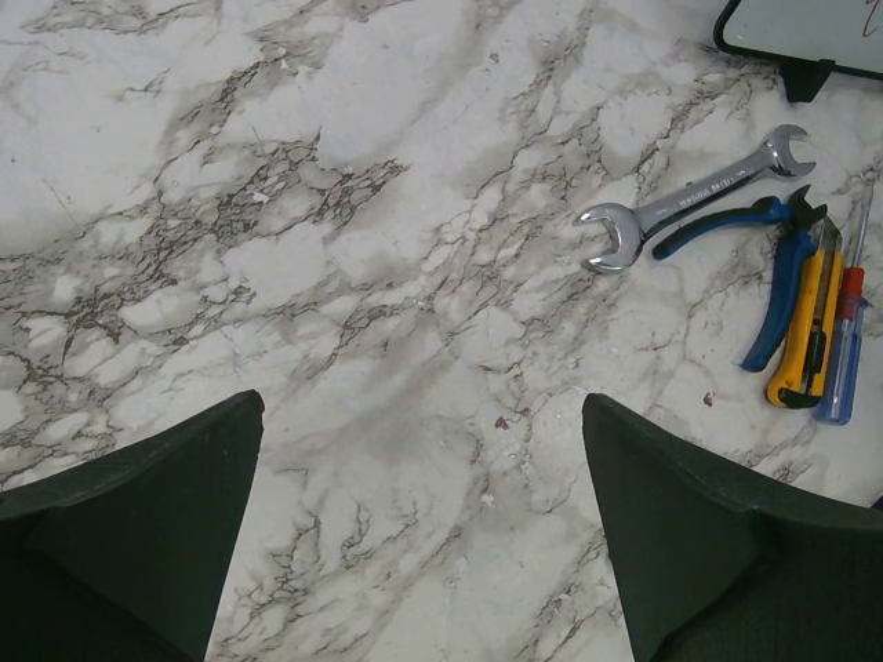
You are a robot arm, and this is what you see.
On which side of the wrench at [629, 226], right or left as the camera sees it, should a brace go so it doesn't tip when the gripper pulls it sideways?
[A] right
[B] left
[B] left
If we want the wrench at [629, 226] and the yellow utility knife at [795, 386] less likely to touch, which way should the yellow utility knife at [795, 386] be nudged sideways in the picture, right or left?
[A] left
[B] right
[B] right
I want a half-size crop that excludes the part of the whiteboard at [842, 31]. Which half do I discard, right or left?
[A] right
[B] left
[A] right
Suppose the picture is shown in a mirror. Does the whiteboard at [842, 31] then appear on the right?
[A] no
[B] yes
[A] no
